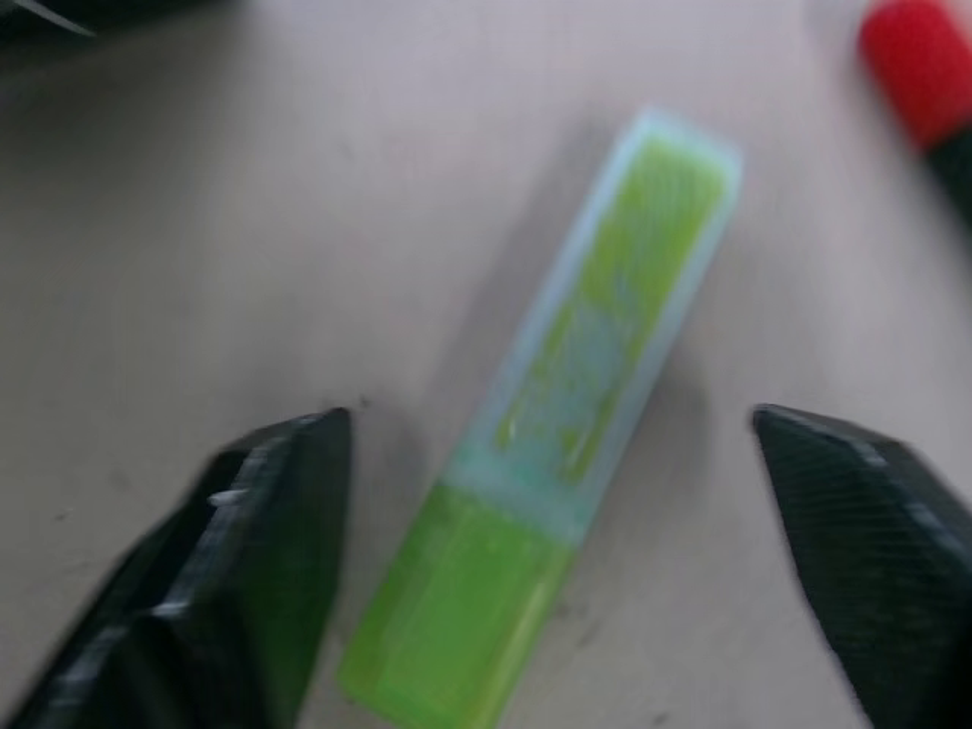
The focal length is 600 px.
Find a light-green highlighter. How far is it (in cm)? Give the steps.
Position in the image: (561, 456)
Edge pixels: (486, 396), (617, 464)
Apparent size = √((617 - 486)² + (464 - 396)²) = 148 px
True size ≈ 2.3 cm
Distance = focal length × true size / apparent size = 600 × 2.3 / 148 = 9.3 cm
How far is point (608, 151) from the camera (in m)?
0.122
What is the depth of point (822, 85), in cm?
13.1
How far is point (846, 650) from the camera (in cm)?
7.4
